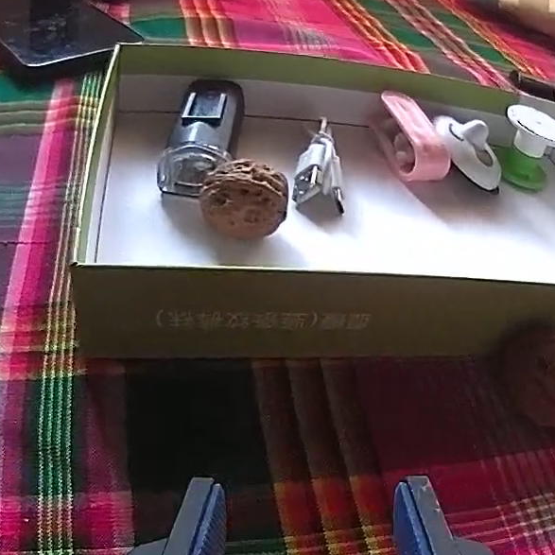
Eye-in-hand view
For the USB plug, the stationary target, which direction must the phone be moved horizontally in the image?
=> Right.
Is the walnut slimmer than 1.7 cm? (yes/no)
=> No.
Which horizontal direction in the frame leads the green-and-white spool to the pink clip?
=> Left.
